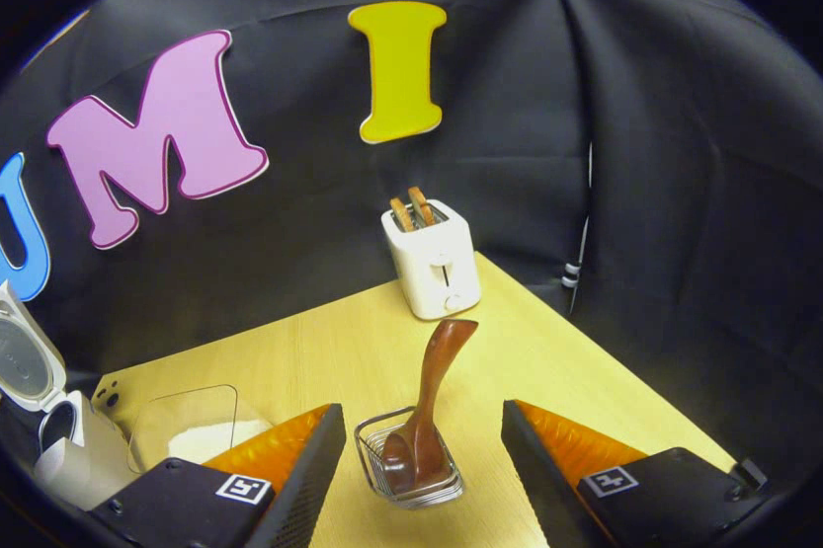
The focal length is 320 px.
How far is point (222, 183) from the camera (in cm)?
40.9
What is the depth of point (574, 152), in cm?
52.4
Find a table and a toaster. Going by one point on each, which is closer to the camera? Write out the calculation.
Table: at (566, 364), depth ≈ 37.3 cm
Toaster: at (433, 261), depth ≈ 46.1 cm
Depths: 37.3 < 46.1
Answer: table
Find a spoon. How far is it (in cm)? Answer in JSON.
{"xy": [428, 414], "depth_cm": 23.9}
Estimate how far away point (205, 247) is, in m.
0.467
